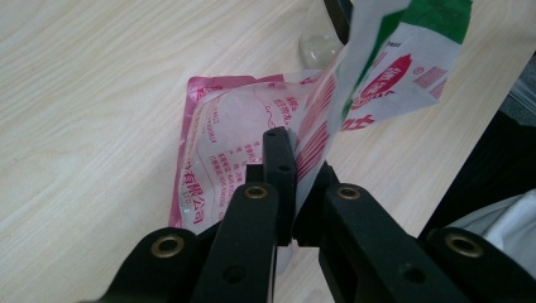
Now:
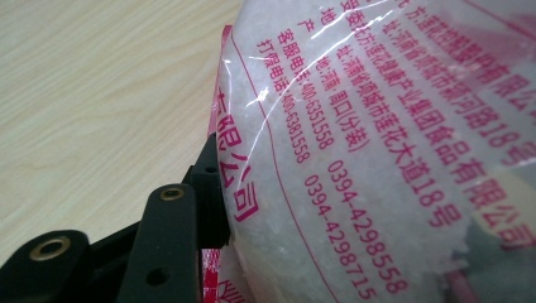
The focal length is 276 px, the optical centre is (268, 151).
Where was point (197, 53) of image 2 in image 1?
[173, 68]
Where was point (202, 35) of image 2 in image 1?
[176, 53]
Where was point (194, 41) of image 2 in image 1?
[169, 56]
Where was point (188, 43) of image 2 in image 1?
[165, 58]
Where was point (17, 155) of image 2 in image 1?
[39, 142]
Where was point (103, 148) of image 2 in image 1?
[110, 139]
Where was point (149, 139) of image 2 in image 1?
[145, 134]
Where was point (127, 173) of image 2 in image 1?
[132, 158]
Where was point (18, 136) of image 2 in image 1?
[35, 127]
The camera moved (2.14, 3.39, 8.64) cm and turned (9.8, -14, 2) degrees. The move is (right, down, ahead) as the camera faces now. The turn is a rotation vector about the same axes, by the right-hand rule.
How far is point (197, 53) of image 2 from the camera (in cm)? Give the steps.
In image 1: (173, 68)
Lens distortion: small
Corrected for the turn = (173, 68) rotated by (-9.8, 14, -2) degrees = (244, 122)
Parallax in y = 122 - 53 = 69 px
Pixels from centre = 122 - 151 = -29 px
Depth = (focal length · move down - pixels from centre · move ahead) / parallax = (276 · 3.39 - (-29) · 8.64) / 69 = (935.64 - (-250.56)) / 69 = 1186.2 / 69 = 17.2 cm
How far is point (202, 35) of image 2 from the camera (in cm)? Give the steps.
In image 1: (176, 53)
Lens distortion: small
Corrected for the turn = (176, 53) rotated by (-9.8, 14, -2) degrees = (247, 109)
Parallax in y = 109 - 35 = 74 px
Pixels from centre = 109 - 151 = -42 px
Depth = (focal length · move down - pixels from centre · move ahead) / parallax = (276 · 3.39 - (-42) · 8.64) / 74 = (935.64 - (-362.88)) / 74 = 1298.52 / 74 = 17.5 cm
